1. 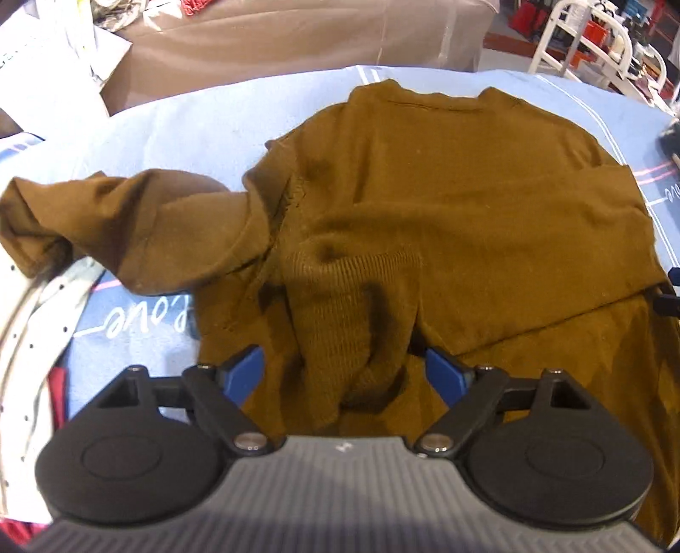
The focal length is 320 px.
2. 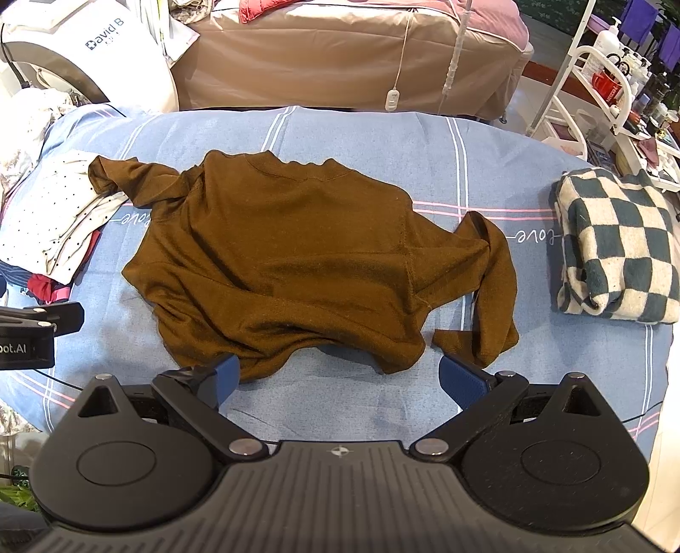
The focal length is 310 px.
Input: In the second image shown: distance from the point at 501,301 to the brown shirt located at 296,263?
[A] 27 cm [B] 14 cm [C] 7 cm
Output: [A]
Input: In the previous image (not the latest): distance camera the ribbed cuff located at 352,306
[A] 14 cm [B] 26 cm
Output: [A]
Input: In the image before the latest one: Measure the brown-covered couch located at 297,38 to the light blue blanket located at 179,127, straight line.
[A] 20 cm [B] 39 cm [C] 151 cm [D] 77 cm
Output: [D]
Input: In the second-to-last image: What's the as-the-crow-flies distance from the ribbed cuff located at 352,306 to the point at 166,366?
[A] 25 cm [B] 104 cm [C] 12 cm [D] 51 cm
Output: [C]
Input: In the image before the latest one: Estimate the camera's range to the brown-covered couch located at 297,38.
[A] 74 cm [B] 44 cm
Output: [A]
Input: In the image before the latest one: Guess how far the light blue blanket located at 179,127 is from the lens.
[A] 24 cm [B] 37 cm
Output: [A]
